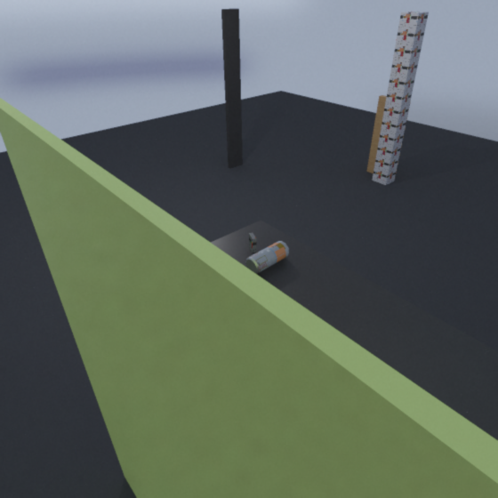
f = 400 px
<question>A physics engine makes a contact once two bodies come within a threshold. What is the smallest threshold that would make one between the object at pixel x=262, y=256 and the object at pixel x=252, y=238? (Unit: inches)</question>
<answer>1.7</answer>
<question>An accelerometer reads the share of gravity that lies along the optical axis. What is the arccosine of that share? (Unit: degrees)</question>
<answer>56</answer>
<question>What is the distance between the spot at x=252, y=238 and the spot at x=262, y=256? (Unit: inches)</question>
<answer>3.9</answer>
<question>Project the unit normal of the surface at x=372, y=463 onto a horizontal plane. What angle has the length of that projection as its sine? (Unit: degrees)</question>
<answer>90</answer>
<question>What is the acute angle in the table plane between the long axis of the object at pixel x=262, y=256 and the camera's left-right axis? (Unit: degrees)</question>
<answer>42</answer>
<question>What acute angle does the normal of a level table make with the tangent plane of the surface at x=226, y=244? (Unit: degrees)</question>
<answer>90</answer>
